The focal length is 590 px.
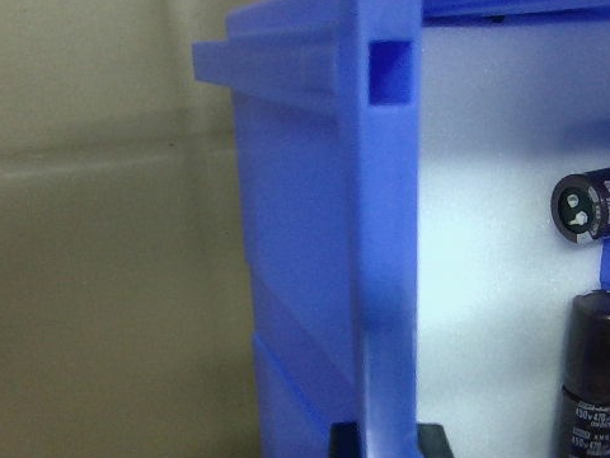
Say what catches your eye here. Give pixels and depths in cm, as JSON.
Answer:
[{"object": "capacitors", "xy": [599, 388], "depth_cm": 24.2}]

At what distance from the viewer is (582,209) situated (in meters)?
0.223

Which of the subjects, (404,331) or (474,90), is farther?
(474,90)

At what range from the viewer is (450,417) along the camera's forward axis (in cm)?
25.1

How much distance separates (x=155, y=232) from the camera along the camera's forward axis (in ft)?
0.995

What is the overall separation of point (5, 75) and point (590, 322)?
0.282 meters

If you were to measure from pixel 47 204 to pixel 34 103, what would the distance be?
47 mm

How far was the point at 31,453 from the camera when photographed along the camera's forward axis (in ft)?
1.033

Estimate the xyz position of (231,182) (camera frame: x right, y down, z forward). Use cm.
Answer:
(-3.7, -2.4, 30.4)

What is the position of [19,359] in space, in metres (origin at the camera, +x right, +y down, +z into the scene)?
(-0.144, 0.066, 0.305)

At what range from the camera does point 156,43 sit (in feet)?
0.938

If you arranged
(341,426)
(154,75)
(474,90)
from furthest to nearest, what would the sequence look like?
(154,75), (474,90), (341,426)

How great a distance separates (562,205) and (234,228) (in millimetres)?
161

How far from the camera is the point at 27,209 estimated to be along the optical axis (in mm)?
293

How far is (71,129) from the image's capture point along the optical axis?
28.9 cm

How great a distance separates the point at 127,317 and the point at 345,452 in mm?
199

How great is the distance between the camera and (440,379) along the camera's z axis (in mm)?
244

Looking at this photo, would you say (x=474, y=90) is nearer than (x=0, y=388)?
Yes
